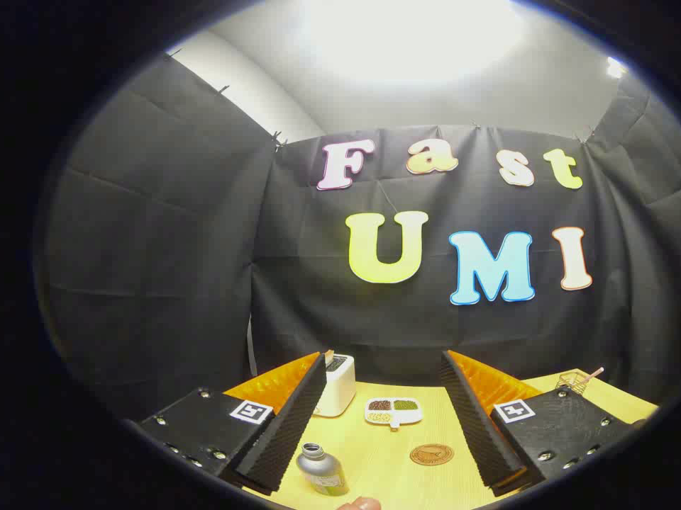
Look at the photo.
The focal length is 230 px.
<question>Tell me whether the spot at pixel column 573, row 229 is closer to the camera than the spot at pixel column 362, row 416.</question>
<answer>No.</answer>
<question>How far away from the viewer does the spot at pixel column 438, row 168 sit? Measure in millimeters.</question>
<answer>870mm.</answer>
<question>What is the distance between the camera and the spot at pixel column 224, row 247? Measure in millimeters.</question>
<answer>904mm.</answer>
<question>camera to the spot at pixel column 320, row 257 longer than camera to the spot at pixel column 348, row 431?</question>
<answer>Yes.</answer>
<question>What distance is there between the spot at pixel column 224, row 247 and the spot at pixel column 362, row 416? Measure in millimeters.</question>
<answer>864mm.</answer>
<question>Checking: how far is the spot at pixel column 263, row 160 from my camera right now? Measure in millimeters.</question>
<answer>1125mm.</answer>
<question>What's the distance between the spot at pixel column 263, row 160 and the spot at pixel column 348, row 431? Measure in millimeters.</question>
<answer>1355mm.</answer>
